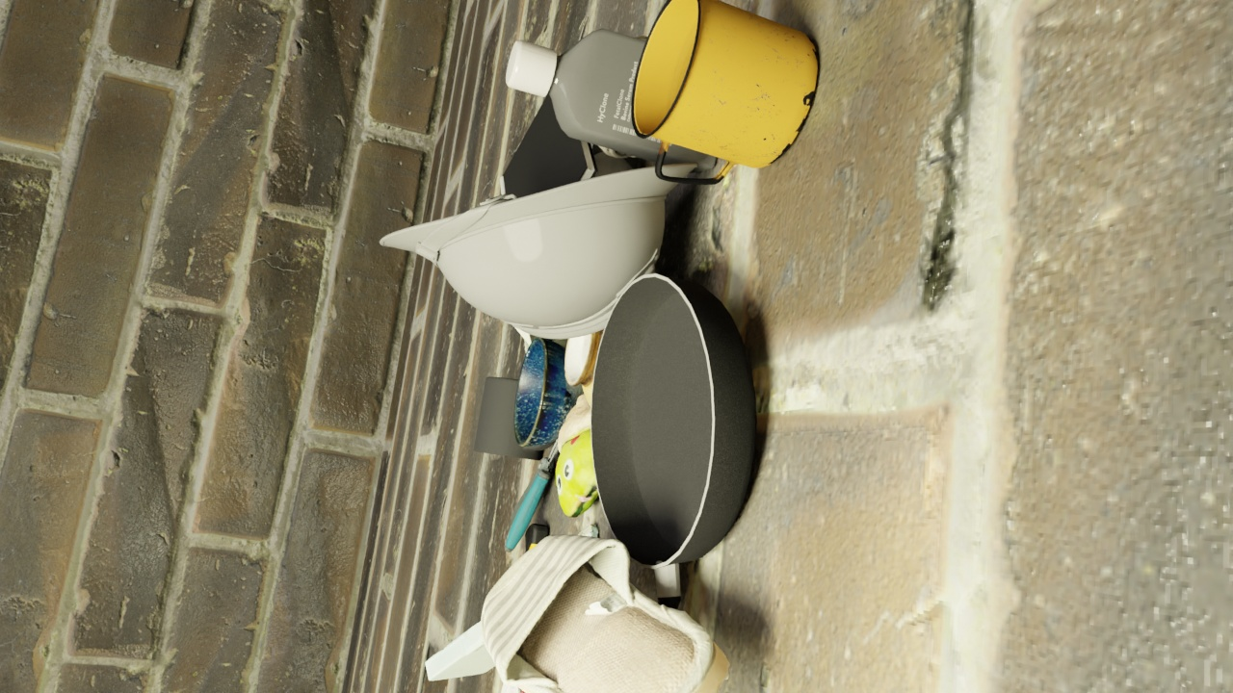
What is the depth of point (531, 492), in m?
0.96
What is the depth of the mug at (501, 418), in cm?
102.1
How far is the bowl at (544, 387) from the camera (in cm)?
91.7
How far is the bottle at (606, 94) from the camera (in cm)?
69.8
